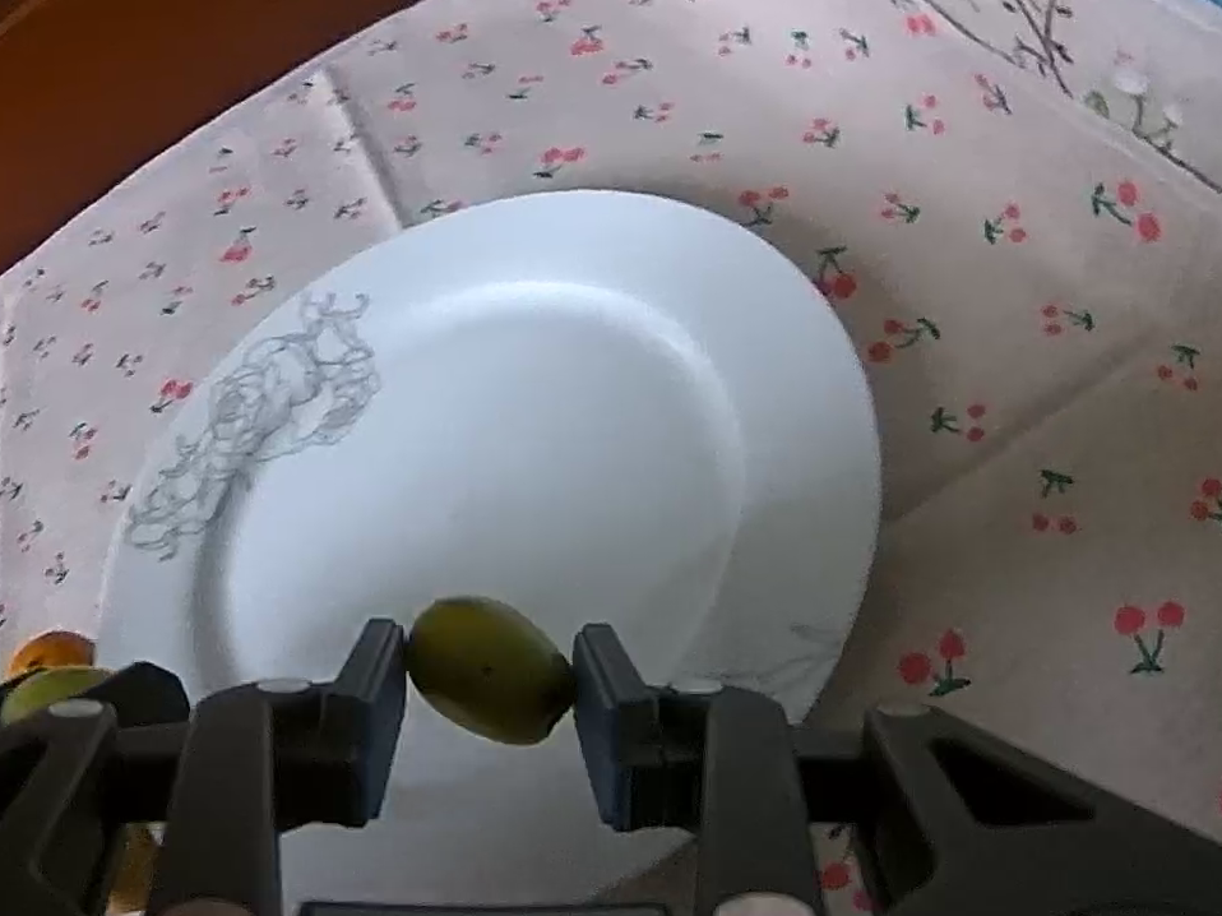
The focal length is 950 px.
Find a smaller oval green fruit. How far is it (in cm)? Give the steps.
Position in the image: (493, 671)
Edge pixels: (453, 723), (525, 615)
Size in the image = √((525 - 453)² + (723 - 615)²) = 130 px
Real size ≈ 2.0 cm
Distance from the camera = focal length · real size / size in the image = 950 · 2.0 / 130 = 14.6 cm
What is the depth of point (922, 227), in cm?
22.6
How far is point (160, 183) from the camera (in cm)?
41.1
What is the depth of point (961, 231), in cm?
22.0
